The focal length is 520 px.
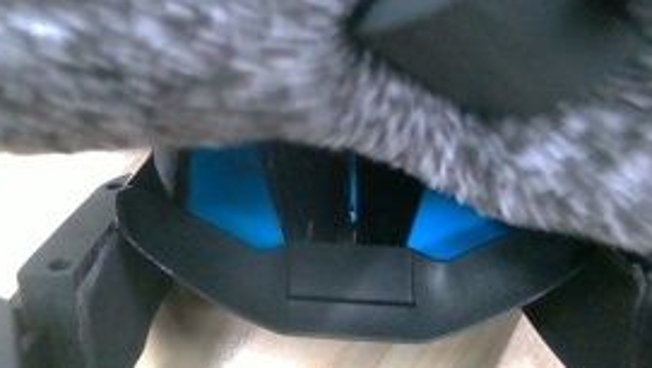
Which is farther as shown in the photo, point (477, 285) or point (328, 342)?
point (328, 342)

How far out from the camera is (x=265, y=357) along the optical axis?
9.8 cm

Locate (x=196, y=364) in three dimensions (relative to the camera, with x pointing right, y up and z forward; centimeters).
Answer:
(-2.4, -3.4, 9.6)

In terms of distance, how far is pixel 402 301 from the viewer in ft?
0.22

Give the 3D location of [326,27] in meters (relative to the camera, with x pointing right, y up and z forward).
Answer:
(0.000, 0.015, 0.048)

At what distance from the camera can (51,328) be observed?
0.199ft

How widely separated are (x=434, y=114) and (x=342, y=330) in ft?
0.09

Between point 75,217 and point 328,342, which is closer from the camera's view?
point 75,217

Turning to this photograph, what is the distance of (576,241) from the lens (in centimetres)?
7.3

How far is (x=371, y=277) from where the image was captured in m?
0.07

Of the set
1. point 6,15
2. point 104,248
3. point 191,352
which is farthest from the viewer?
point 191,352

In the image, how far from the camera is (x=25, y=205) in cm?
10.9

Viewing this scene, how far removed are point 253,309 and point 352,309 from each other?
0.48 inches

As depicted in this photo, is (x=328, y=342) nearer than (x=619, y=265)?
No

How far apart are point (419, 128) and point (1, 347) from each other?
0.163 ft

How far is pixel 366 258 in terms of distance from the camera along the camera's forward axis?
6.9 cm

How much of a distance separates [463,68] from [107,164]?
3.60 inches

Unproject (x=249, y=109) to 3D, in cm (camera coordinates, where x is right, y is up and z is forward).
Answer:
(-0.7, 0.7, 5.0)

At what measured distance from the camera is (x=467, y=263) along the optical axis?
0.07 metres

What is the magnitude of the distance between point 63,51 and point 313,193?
0.141 feet

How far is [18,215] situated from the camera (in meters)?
0.11

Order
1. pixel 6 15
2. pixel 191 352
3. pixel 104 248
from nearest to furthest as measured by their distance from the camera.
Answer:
pixel 6 15 → pixel 104 248 → pixel 191 352
